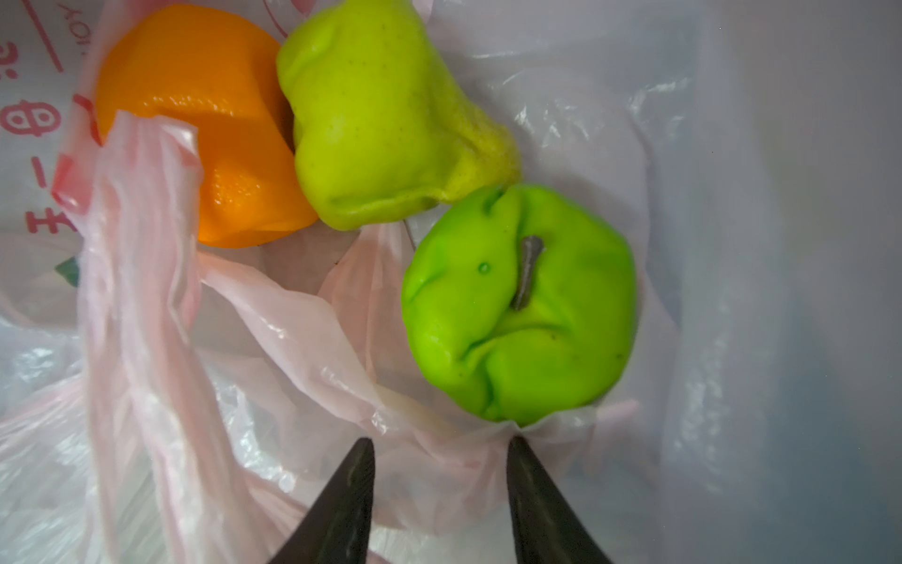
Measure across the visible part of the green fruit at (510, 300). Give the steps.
Real size ≈ 6.5 cm
Opposite edges: (420, 245), (622, 369)
Apparent size = √((622 - 420)² + (369 - 245)²) = 237 px
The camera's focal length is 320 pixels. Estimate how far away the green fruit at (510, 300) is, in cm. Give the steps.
Depth = focal length · real size / apparent size = 320 · 6.5 / 237 = 8.8 cm
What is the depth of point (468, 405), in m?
0.087
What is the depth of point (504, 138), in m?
0.117
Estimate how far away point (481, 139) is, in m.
0.110
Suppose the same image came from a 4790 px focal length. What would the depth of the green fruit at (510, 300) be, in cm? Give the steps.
Depth = focal length · real size / apparent size = 4790 · 6.5 / 237 = 131.4 cm
